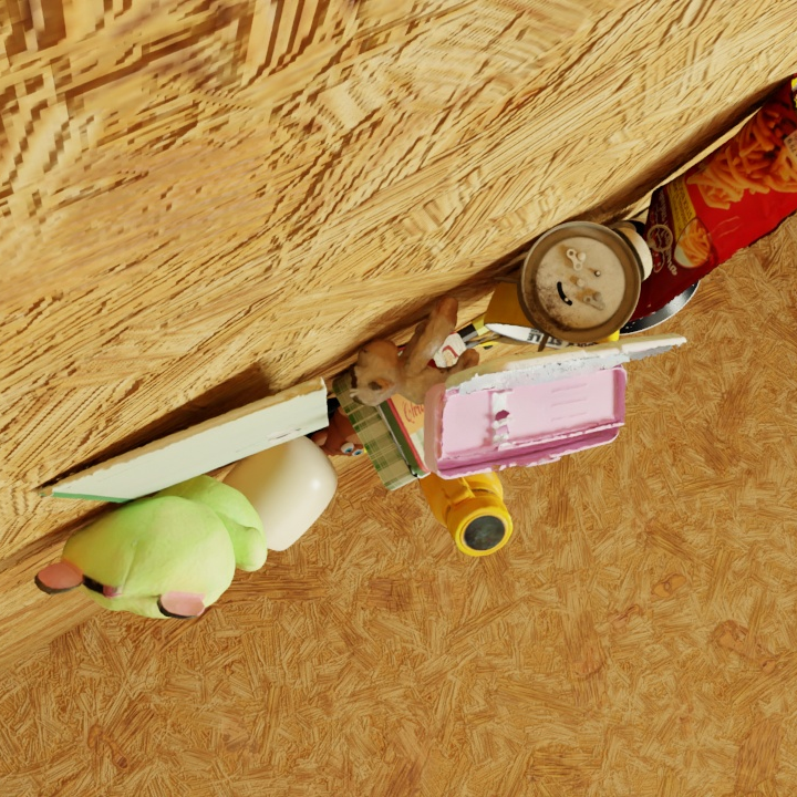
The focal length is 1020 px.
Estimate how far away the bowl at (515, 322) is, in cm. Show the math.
Opposite edges: (476, 331), (618, 331)
Actual size ≈ 12.3 cm
Apparent size = 618 - 476 = 142 px
Distance = focal length * actual size / apparent size = 1020 * 12.3 / 142 = 88.4 cm
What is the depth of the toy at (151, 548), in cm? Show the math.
Opposite edges: (46, 592), (231, 486)
Actual size ≈ 18.2 cm
Apparent size = sqrt((231 - 46)^2 + (592 - 486)^2) = 213 px
Distance = focal length * actual size / apparent size = 1020 * 18.2 / 213 = 87.2 cm
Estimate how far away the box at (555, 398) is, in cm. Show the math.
Opposite edges: (434, 388), (671, 348)
Actual size ≈ 18.9 cm
Apparent size = sqrt((671 - 434)^2 + (388 - 348)^2) = 240 px
Distance = focal length * actual size / apparent size = 1020 * 18.9 / 240 = 80.3 cm
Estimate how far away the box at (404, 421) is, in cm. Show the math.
Opposite edges: (327, 394), (465, 349)
Actual size ≈ 13.6 cm
Apparent size = sqrt((465 - 327)^2 + (394 - 349)^2) = 145 px
Distance = focal length * actual size / apparent size = 1020 * 13.6 / 145 = 95.7 cm
